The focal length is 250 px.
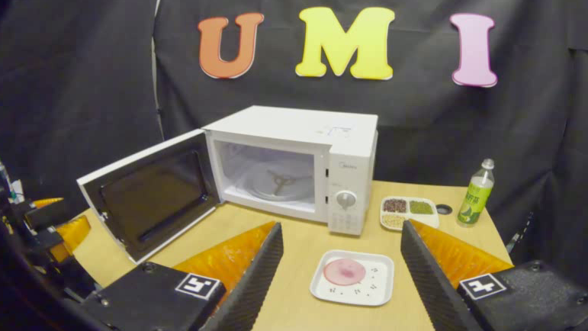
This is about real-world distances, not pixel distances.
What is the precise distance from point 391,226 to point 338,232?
0.13 m

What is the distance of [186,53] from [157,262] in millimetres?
967

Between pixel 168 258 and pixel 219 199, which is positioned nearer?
pixel 168 258

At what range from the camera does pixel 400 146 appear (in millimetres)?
806

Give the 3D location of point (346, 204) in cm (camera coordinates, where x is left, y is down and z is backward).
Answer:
(-10.8, 9.6, -50.1)

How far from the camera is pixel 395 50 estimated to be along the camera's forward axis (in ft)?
2.22

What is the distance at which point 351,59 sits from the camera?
74.8 cm

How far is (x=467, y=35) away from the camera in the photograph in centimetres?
53.9

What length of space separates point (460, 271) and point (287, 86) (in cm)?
87.4

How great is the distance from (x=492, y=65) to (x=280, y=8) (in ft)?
2.67

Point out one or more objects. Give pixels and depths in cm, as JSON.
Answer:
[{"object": "green bottle", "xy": [476, 202], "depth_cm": 46.3}, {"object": "small divided dish", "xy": [409, 212], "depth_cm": 59.7}, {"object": "microwave", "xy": [301, 162], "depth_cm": 72.1}, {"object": "white square plate", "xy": [378, 292], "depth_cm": 38.6}]

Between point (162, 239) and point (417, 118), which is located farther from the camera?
point (417, 118)

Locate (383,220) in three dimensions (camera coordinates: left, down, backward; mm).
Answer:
(-222, 169, -583)

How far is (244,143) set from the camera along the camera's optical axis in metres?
0.56

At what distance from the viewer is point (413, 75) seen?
68.5cm

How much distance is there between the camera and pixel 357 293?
395 mm

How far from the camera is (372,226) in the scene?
58.4 cm
